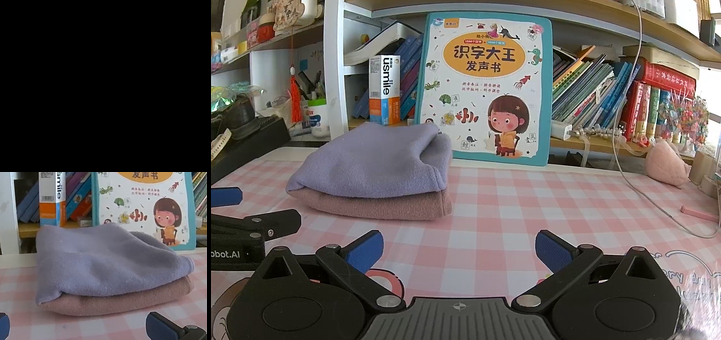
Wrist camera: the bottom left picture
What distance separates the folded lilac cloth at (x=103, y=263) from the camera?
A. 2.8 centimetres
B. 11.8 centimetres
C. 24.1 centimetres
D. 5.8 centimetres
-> C
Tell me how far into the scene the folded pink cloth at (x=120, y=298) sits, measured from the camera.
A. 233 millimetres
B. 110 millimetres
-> A
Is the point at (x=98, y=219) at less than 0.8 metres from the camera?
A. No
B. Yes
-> B
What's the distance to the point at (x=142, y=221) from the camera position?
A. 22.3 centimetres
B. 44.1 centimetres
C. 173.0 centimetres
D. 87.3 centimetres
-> B
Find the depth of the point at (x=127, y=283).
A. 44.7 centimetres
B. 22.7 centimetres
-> B
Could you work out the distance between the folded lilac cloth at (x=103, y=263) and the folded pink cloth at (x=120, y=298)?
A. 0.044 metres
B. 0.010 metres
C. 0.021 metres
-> A
